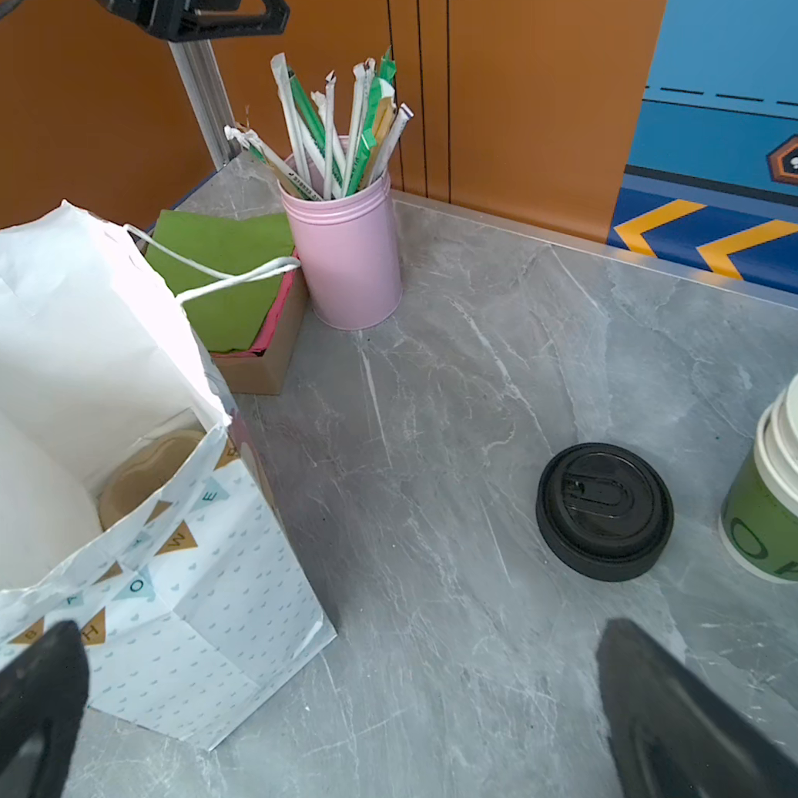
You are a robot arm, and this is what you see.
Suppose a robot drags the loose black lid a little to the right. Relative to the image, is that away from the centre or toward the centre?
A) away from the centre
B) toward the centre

A

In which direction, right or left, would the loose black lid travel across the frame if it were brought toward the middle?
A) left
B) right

A

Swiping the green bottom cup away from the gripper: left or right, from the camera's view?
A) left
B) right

B

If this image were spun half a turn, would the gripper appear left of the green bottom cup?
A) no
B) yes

A

